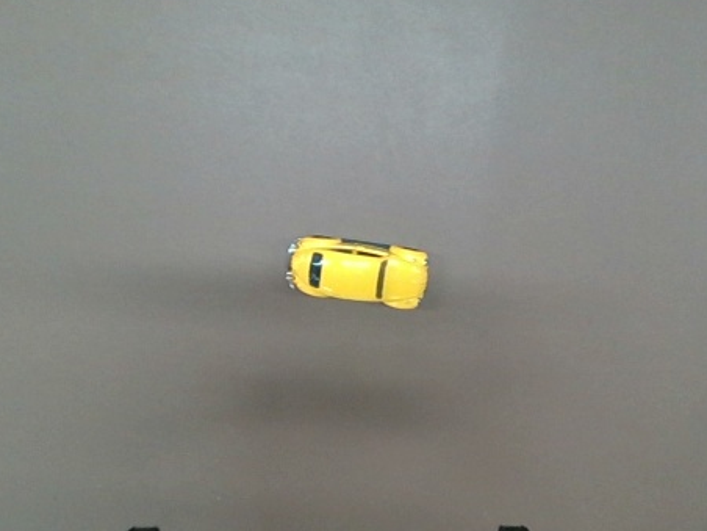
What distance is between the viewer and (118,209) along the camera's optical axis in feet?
1.58

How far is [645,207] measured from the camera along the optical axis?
48.3cm

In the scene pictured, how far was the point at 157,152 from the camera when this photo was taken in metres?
0.48

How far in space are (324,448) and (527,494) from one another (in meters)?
0.19

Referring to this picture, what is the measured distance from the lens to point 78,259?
1.600 feet

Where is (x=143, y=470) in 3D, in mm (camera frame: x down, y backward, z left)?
(177, -515, 182)

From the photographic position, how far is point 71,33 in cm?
46.3

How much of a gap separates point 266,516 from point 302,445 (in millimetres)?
75

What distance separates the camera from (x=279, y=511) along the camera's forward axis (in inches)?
20.51

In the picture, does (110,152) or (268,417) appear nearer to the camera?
(110,152)

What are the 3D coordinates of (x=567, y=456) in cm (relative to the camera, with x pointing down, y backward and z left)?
(16.7, -51.4, -18.7)

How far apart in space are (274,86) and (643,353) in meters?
0.37

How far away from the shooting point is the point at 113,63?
1.530 feet

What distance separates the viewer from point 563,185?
48.1 centimetres

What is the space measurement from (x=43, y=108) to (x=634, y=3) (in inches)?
17.76

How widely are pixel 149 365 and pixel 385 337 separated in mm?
197

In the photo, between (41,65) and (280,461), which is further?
(280,461)

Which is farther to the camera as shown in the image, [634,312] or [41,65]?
[634,312]

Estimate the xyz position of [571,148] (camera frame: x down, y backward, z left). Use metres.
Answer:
(-0.091, -0.476, -0.171)

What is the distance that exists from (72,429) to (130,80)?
0.948 ft

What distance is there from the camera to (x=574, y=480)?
0.52m
